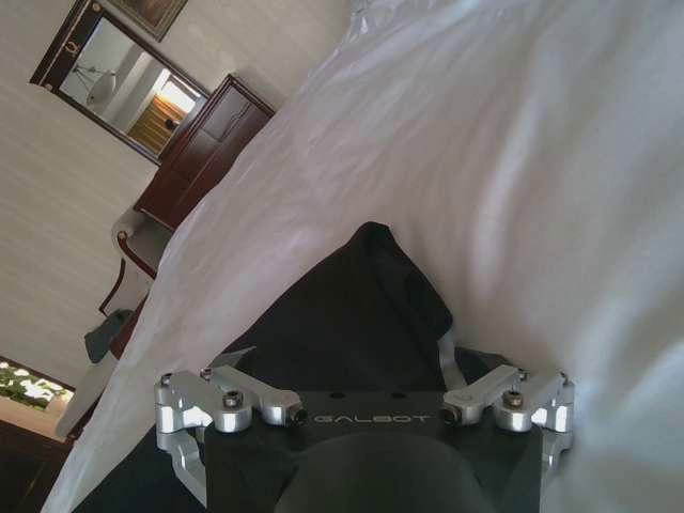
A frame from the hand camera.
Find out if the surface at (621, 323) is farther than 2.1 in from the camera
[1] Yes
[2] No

[1]

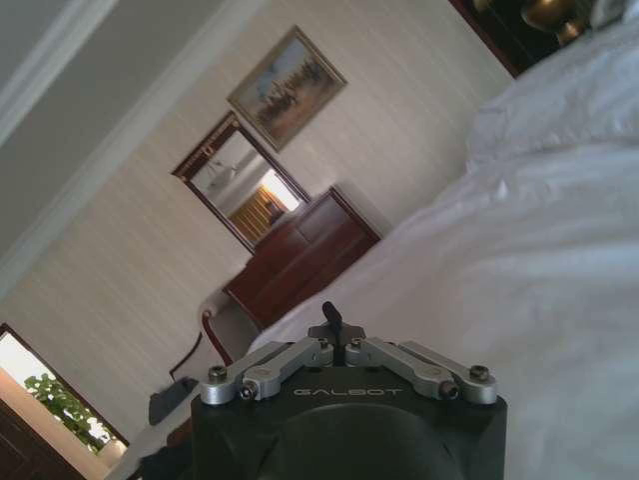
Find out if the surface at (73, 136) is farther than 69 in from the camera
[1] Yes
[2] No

[1]

